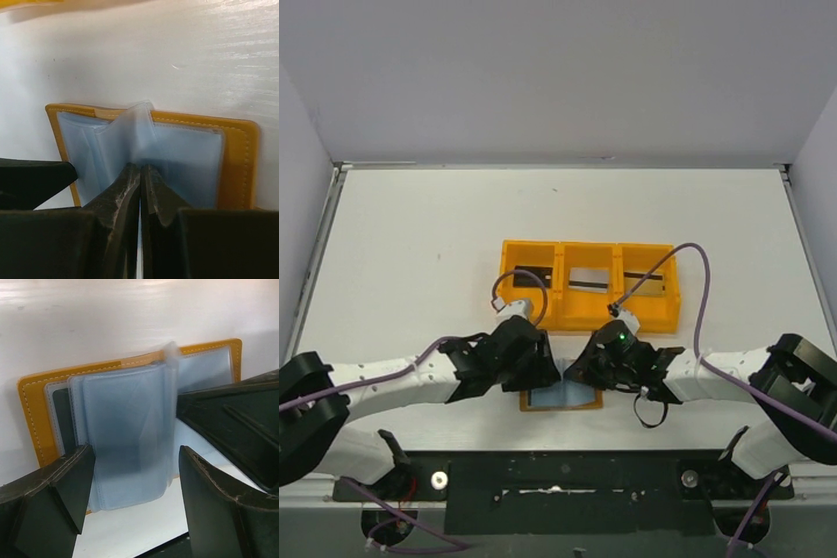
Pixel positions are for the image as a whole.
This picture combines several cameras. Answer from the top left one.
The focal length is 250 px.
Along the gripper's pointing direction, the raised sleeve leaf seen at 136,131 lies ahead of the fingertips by 1.5 cm.
